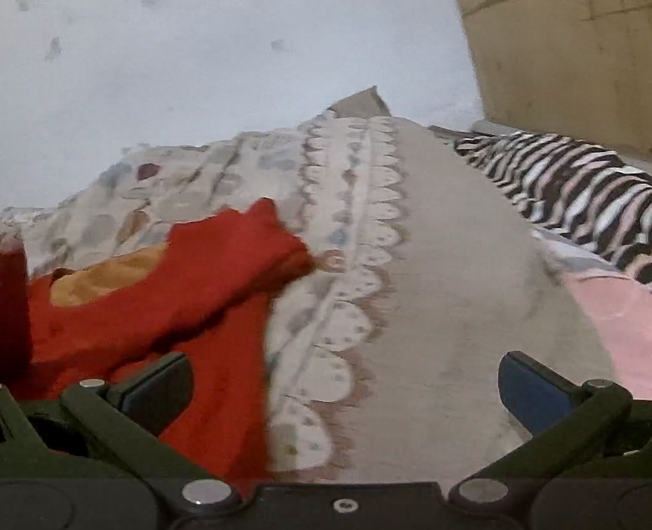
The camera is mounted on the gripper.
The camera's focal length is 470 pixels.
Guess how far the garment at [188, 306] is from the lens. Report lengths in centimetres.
~34.5 cm

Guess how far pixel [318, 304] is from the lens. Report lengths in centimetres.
~33.1 cm

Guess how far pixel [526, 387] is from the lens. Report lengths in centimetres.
~10.9 cm

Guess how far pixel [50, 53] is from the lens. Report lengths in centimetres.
~138.8 cm

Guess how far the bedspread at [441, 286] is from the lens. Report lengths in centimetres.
~31.0 cm

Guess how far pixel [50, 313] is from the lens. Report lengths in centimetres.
~44.8 cm

